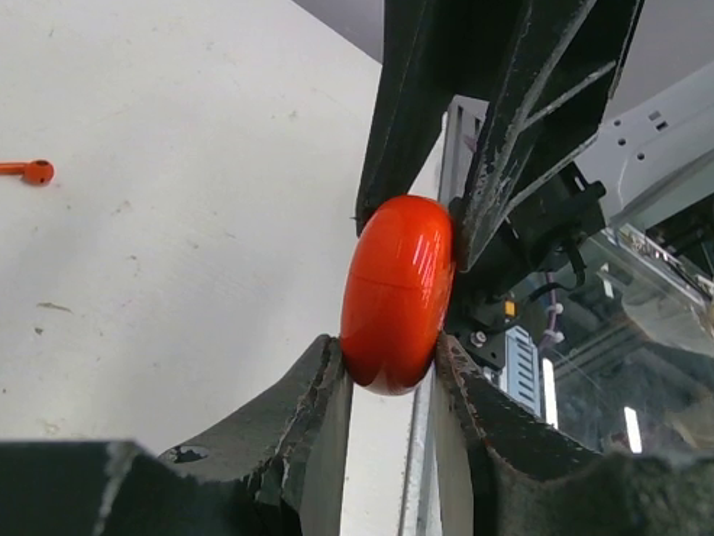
**What's the difference between how far pixel 183,160 is and how far pixel 42,403 is from the camera? Give it in millimetres.**
Pixel 183,160 is farther from the camera than pixel 42,403 by 142 mm.

